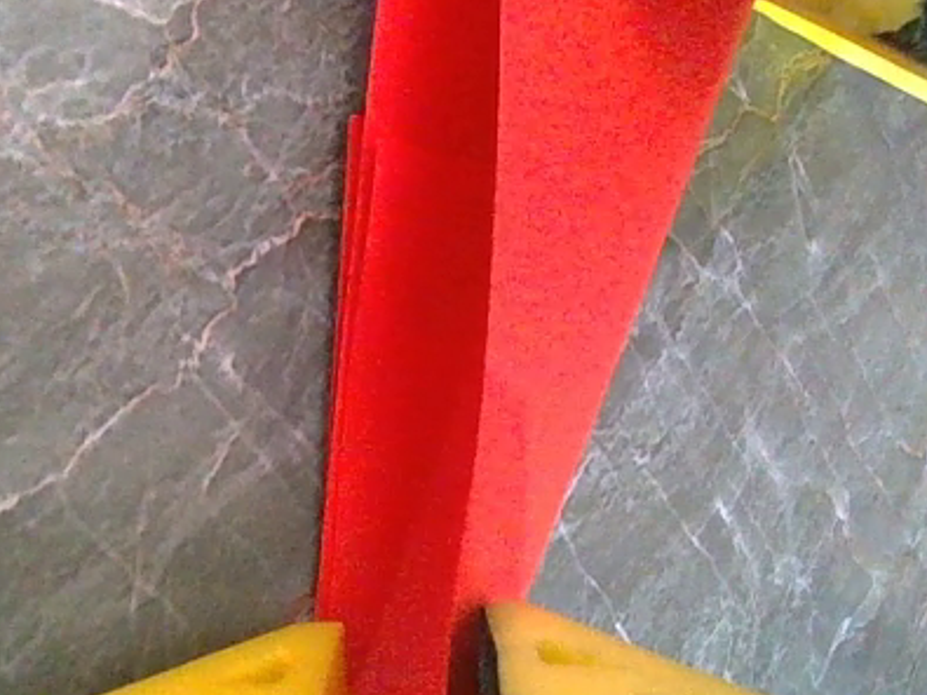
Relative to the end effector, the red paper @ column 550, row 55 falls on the right.
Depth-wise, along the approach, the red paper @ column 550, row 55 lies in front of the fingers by 3 centimetres.
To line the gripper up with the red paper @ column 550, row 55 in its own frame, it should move 1 centimetre to the right and 5 centimetres up.
